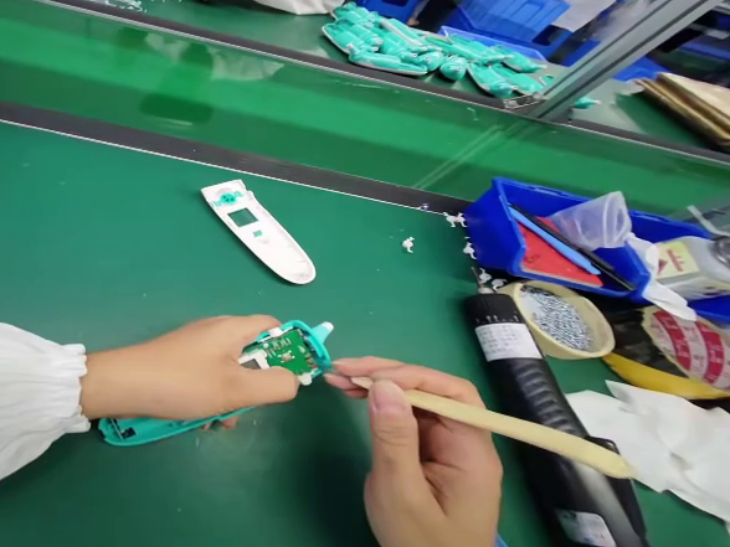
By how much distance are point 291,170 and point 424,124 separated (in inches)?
17.32

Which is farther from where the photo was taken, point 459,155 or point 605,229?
point 459,155

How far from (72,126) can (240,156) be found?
0.167m

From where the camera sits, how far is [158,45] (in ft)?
2.449

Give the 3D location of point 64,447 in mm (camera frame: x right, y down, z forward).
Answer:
(-163, 133, 208)

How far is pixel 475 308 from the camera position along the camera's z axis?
37.7cm

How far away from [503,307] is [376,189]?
17.2 cm

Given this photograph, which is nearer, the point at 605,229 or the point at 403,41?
the point at 605,229

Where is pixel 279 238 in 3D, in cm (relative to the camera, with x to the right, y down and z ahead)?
(-6.7, -3.6, 32.6)

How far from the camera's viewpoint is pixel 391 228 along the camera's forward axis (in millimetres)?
412

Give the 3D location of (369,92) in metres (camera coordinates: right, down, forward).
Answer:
(0.021, -0.417, 0.670)

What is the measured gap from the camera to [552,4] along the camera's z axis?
2.498m

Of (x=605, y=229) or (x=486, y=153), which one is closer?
(x=605, y=229)

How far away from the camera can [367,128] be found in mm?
689

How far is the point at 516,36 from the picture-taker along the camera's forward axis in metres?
2.574

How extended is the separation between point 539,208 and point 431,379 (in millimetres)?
308

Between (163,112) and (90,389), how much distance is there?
0.909m

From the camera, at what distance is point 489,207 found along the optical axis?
16.77 inches

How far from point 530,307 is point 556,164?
0.490 meters

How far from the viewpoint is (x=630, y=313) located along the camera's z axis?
0.444m

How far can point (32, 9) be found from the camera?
37.3 cm
